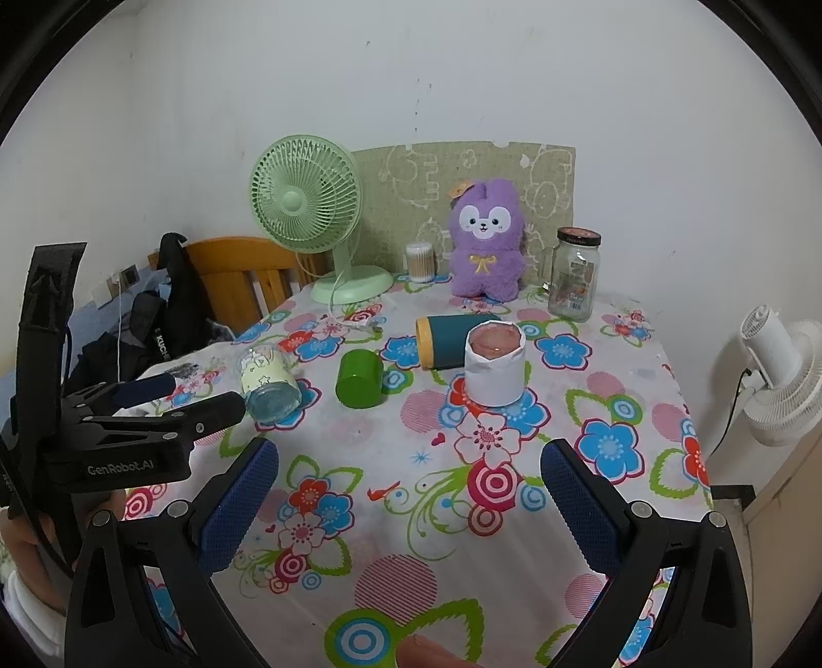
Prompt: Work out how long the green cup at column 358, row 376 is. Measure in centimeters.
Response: About 6.7 cm

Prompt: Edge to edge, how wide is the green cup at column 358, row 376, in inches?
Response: About 1.9 in

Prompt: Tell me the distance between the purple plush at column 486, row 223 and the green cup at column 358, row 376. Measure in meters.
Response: About 0.357 m

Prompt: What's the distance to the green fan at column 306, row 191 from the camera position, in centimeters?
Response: About 44.2 cm

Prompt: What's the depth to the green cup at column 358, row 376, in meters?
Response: About 0.328 m

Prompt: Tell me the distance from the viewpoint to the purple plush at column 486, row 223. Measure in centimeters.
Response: About 50.5 cm

